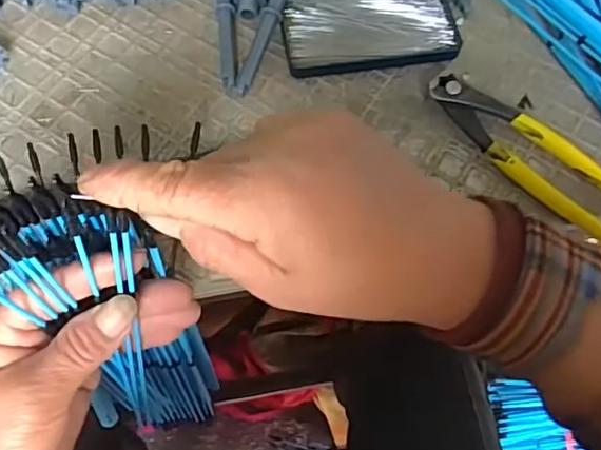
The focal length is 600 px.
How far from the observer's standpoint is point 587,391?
231 mm

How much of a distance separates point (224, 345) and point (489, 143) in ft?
2.43

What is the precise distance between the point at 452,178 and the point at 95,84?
0.26m

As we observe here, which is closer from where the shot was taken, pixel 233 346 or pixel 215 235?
pixel 215 235

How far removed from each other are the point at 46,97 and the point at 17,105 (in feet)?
0.07

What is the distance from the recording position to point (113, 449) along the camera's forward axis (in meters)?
0.51

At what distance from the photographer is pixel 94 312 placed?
0.868 feet

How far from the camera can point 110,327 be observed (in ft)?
0.87

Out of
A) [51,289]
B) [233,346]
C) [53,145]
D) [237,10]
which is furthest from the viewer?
[233,346]

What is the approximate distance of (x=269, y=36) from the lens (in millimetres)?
430

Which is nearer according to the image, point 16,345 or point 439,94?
point 16,345

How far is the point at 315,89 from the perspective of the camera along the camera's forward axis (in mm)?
429

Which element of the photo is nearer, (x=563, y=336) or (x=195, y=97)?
(x=563, y=336)

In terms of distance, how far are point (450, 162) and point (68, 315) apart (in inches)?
10.45

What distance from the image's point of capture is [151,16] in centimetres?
44.5

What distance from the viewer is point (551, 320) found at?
0.21 m

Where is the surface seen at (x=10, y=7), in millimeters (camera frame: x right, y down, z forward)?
(-216, -161, 438)

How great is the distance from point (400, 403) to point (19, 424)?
329 millimetres

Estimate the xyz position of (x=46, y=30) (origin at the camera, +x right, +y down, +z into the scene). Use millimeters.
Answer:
(-187, -144, 435)

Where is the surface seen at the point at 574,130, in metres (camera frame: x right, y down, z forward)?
(0.194, -0.068, 0.429)

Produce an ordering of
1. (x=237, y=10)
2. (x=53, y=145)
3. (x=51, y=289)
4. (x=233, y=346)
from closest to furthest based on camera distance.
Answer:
(x=51, y=289) < (x=53, y=145) < (x=237, y=10) < (x=233, y=346)

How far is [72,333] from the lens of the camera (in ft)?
0.86

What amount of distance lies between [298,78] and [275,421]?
765 millimetres
